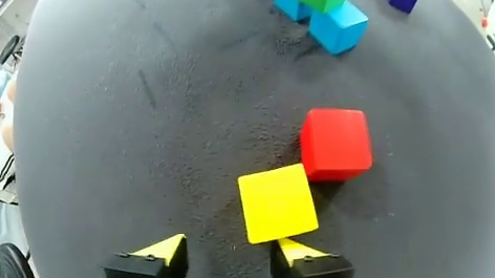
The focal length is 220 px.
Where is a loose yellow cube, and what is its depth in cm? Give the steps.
Location: (278, 202)
Endpoints: (269, 170), (284, 237)
Size in the image = √((284 − 269)² + (237 − 170)²) = 69 px
Real size ≈ 3.1 cm
Depth = focal length × real size / size in the image = 220 × 3.1 / 69 = 9.9 cm
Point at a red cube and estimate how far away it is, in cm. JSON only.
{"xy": [336, 145], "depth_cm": 9.7}
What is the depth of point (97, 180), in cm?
14.2
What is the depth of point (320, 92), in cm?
13.5
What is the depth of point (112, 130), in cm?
15.0
